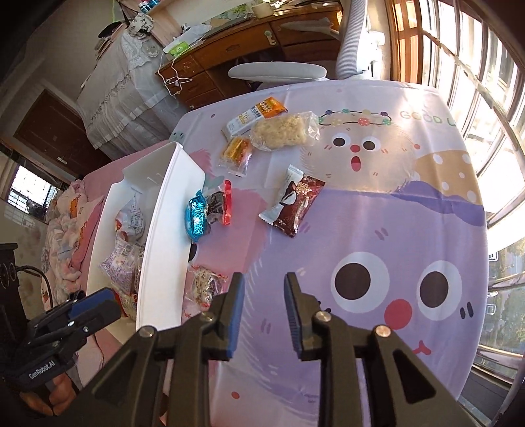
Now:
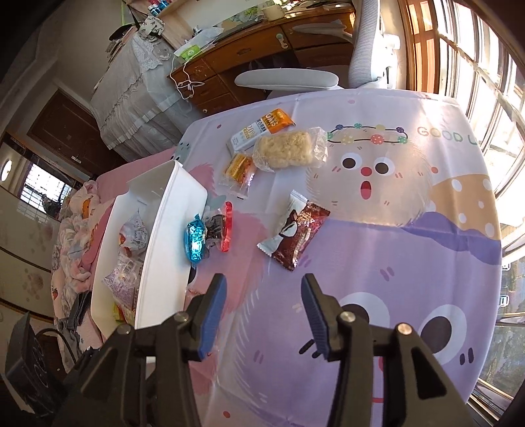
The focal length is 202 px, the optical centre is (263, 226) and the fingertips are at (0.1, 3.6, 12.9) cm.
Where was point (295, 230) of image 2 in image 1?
[295, 198]
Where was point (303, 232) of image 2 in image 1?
[301, 200]
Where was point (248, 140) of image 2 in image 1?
[244, 125]
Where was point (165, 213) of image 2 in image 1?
[166, 193]
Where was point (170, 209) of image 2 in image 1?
[171, 188]
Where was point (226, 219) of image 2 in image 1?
[226, 196]
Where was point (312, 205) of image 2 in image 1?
[308, 177]
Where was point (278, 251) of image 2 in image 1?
[279, 219]
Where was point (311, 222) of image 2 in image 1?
[309, 191]
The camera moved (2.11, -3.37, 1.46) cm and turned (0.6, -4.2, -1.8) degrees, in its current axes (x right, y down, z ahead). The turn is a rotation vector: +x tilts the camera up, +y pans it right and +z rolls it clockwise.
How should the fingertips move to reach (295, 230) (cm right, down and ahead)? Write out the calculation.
In image 1: (295, 198)
Lens distortion: small
With the camera's turn undone = (295, 198) rotated by (-0.6, 4.2, 1.8) degrees = (311, 201)
Parallax in y = 201 - 230 = -29 px
Pixels from centre = 201 - 226 = -25 px
Depth = (focal length · move down - pixels from centre · move ahead) / parallax = (202 · (-3.37) - (-25) · 1.46) / (-29) = (-680.74 - (-36.5)) / (-29) = -644.24 / (-29) = 22.2 cm
Right of the camera = (x - centre x) · depth / focal length = (295 - 263) · 22.2 / 202 = 3.5 cm
Down from the camera = (y - centre y) · depth / focal length = (230 - 226) · 22.2 / 202 = 0.4 cm
From the fingertips = (right, down, depth) - fingertips = (3.5, 0.4, 22.2) - (0.1, 3.6, 12.9) = (3.4, -3.2, 9.3) cm
Between the fingers? no
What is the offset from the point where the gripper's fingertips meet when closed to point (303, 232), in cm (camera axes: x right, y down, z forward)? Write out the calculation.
In image 1: (301, 200)
Lens distortion: small
With the camera's turn undone = (301, 200) rotated by (-0.6, 4.2, 1.8) degrees = (317, 203)
Parallax in y = 203 - 232 = -29 px
Pixels from centre = 203 - 226 = -23 px
Depth = (focal length · move down - pixels from centre · move ahead) / parallax = (202 · (-3.37) - (-23) · 1.46) / (-29) = (-680.74 - (-33.58)) / (-29) = -647.16 / (-29) = 22.3 cm
Right of the camera = (x - centre x) · depth / focal length = (303 - 263) · 22.3 / 202 = 4.4 cm
Down from the camera = (y - centre y) · depth / focal length = (232 - 226) · 22.3 / 202 = 0.7 cm
From the fingertips = (right, down, depth) - fingertips = (4.4, 0.7, 22.3) - (0.1, 3.6, 12.9) = (4.3, -2.9, 9.4) cm
Between the fingers? no
